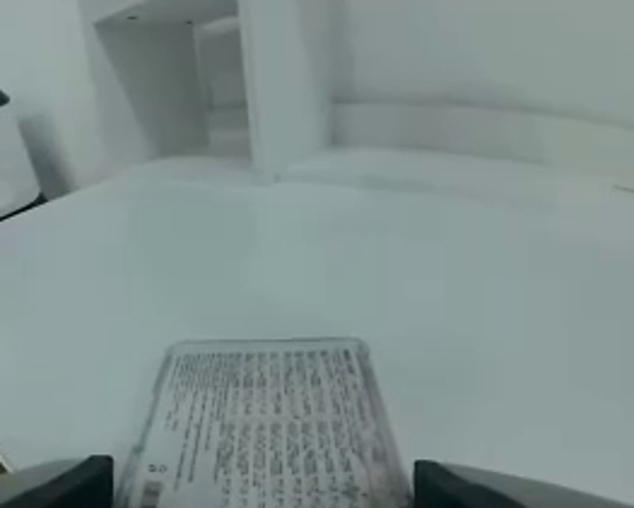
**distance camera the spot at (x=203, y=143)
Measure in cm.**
Estimated at 69.7 centimetres.

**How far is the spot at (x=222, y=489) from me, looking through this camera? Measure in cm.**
8.8 centimetres or so.

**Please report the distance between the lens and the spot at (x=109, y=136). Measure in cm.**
Its depth is about 51.9 centimetres.

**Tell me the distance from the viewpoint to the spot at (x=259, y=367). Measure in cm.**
That's 13.6 centimetres.

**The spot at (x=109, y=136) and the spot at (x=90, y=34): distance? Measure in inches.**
It comes to 6.3 inches.

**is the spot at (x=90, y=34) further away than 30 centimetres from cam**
Yep

